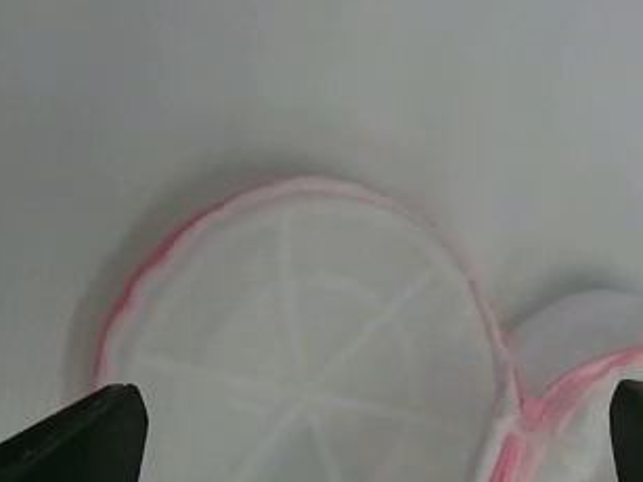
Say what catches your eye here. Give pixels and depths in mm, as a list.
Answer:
- laundry bag (296, 422): 306 mm

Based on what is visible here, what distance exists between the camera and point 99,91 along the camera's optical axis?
27.6cm

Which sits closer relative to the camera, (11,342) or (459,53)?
(11,342)

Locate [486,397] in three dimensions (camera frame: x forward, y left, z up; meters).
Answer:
(0.320, -0.066, -0.062)

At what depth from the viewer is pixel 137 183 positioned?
28.1 centimetres

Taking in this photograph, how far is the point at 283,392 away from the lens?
0.303 meters

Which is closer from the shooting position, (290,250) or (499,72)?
(290,250)

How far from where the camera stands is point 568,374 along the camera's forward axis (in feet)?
1.061

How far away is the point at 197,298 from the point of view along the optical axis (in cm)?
28.6

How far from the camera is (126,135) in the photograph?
280 mm

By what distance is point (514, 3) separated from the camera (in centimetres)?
37.1

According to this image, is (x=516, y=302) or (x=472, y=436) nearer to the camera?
(x=472, y=436)

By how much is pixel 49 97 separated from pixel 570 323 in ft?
0.763

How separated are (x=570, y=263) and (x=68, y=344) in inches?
9.22

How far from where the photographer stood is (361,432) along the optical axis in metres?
0.319

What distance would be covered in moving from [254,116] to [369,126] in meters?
0.050

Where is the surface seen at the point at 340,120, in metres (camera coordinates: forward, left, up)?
(0.322, -0.008, 0.046)

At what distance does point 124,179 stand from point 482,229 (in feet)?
0.519
